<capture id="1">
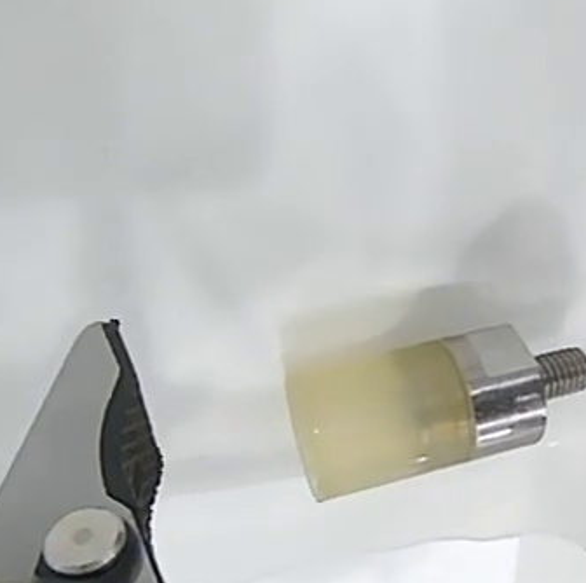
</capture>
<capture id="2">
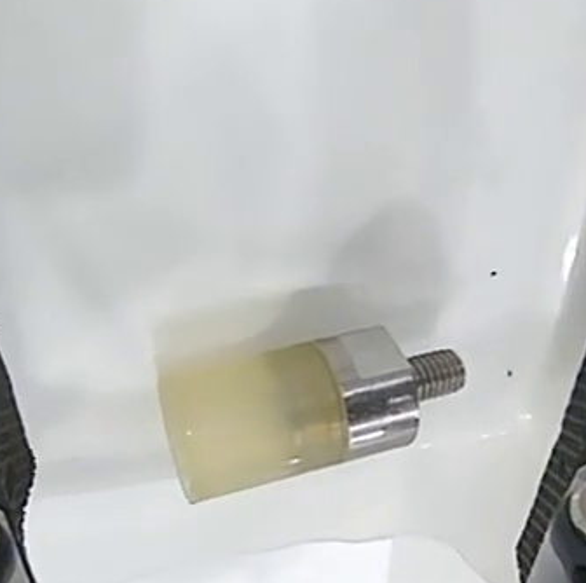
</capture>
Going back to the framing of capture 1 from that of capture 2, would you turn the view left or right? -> Left.
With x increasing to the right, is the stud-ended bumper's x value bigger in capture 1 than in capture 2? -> Yes.
